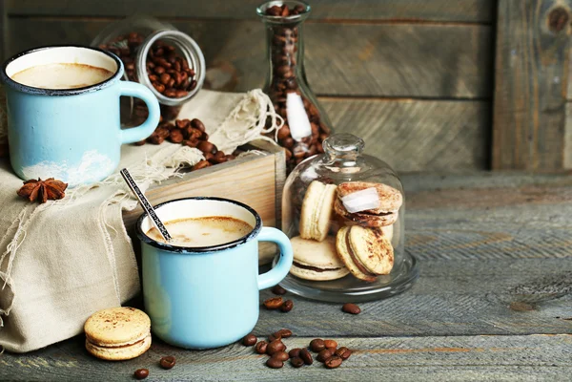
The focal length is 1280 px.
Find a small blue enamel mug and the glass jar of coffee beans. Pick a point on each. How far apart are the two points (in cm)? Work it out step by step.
Small blue enamel mug: at (207, 276), depth: about 84.3 cm
Glass jar of coffee beans: at (154, 64), depth: about 98.2 cm
Difference in the image plane: about 16.1 cm
Depth difference = 98.2 - 84.3 = 13.9 cm
Straight-line distance = sqrt(difference in the image plane^2 + depth difference^2) = sqrt(16.1^2 + 13.9^2) = 21.3 cm
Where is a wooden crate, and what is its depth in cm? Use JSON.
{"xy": [230, 184], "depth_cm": 95.2}
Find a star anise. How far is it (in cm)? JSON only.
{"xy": [43, 190], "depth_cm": 87.1}
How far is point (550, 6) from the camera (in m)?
1.135
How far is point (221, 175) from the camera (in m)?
0.945
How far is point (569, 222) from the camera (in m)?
1.055
